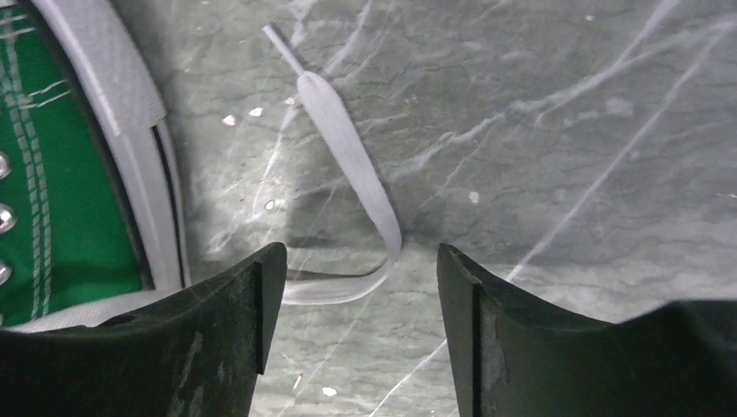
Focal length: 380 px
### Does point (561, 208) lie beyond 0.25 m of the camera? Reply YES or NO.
NO.

